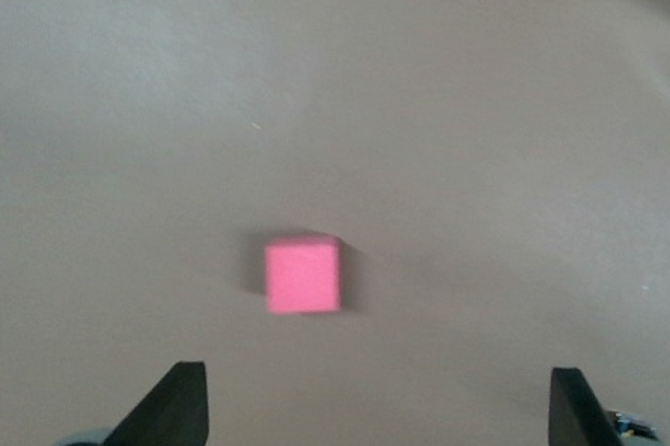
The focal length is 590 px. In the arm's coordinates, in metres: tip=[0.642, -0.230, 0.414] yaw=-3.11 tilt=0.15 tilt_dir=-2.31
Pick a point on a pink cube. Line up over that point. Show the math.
Pink cube: pixel (301, 262)
Spot straight below the gripper: (363, 249)
Offset right in the image ≈ -0.055 m
Offset up in the image ≈ -0.004 m
Image right, in the arm's axes = (cos(yaw), sin(yaw)) = (cos(-3.11), sin(-3.11)) = (-1.000, -0.032)
Image up, in the arm's axes = (-sin(yaw), cos(yaw)) = (0.032, -1.000)
Move = offset right · image right + offset up · image up = -0.055 · (-1.000, -0.032) + (-0.004) · (0.032, -1.000) = (0.055, 0.006) m
Goal = tip + move = (0.642, -0.230) + (0.055, 0.006) = (0.697, -0.224) m
Distance to move = √(0.055² + 0.006²) = 0.055 m
Already lined up (within 0.02 m)? 0.055 ≥ 0.02, so no
